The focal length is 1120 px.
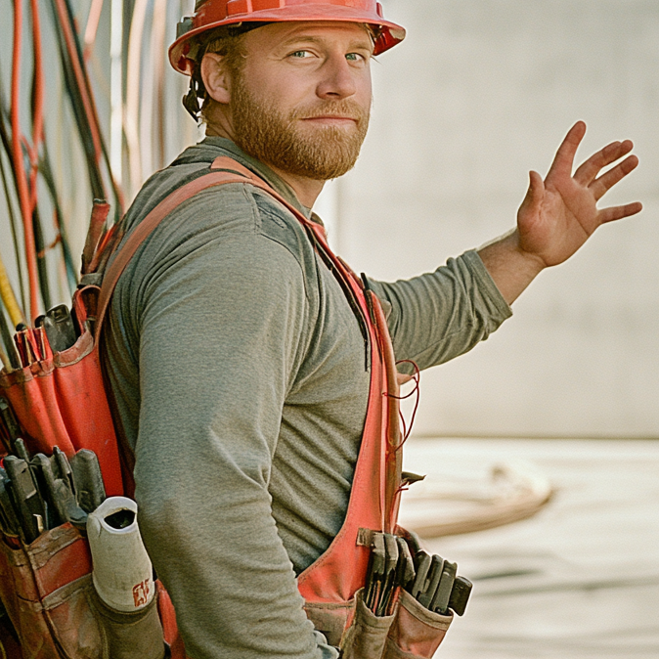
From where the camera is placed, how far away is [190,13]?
421 centimetres

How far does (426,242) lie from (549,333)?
5.44 ft

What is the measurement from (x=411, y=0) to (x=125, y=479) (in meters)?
11.2

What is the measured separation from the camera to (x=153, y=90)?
12.2ft

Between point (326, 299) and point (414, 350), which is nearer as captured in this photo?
point (326, 299)

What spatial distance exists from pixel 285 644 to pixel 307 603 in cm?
22

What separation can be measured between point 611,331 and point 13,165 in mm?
10326

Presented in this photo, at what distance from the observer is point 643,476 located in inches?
382

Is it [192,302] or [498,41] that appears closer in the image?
[192,302]

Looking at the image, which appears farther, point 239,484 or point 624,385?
point 624,385

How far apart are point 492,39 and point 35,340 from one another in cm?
1120

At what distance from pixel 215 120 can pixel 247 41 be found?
0.45 ft

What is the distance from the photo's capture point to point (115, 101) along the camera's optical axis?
3352 mm

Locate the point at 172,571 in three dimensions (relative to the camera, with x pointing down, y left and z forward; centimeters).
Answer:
(28, 18, 131)

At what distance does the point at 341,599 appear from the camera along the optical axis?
161cm

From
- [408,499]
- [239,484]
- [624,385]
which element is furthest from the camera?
[624,385]

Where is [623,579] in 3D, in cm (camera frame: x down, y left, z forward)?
(140, -164, 629)

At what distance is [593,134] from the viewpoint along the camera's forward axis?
38.7 feet

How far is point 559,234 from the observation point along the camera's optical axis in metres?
2.20

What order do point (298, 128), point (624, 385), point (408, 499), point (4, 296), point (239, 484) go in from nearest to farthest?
point (239, 484)
point (298, 128)
point (4, 296)
point (408, 499)
point (624, 385)

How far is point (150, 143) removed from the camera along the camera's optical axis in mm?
3713

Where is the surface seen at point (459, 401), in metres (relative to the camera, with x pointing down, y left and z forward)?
(0.77, -1.39, 12.05)

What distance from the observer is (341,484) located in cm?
160
